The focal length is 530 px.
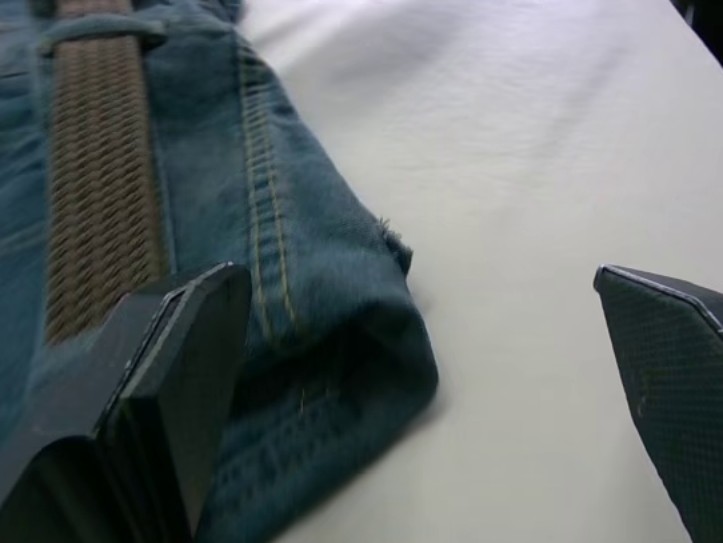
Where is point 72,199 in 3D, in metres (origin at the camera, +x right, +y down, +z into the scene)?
(-0.103, -0.026, 0.189)

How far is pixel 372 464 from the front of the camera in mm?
124

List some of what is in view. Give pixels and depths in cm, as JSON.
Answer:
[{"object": "belt", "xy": [96, 162], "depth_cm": 20.1}]

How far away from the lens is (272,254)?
0.155m

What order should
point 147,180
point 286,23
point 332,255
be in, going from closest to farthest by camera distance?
1. point 332,255
2. point 147,180
3. point 286,23

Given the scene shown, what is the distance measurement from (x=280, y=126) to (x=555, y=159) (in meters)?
0.109

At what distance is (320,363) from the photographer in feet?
0.455

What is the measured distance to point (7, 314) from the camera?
18.1 cm

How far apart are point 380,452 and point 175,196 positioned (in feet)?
0.415

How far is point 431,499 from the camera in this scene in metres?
0.117

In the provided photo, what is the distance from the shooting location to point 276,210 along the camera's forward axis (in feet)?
0.566

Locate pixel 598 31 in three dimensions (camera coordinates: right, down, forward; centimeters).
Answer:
(11.8, -11.9, 25.5)

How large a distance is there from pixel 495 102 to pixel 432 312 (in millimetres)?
122

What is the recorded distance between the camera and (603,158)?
189 millimetres

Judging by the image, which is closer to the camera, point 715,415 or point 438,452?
point 715,415

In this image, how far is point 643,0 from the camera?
269 millimetres

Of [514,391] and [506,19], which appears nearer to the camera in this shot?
[514,391]

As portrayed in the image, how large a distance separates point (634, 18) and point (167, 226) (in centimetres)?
24.5
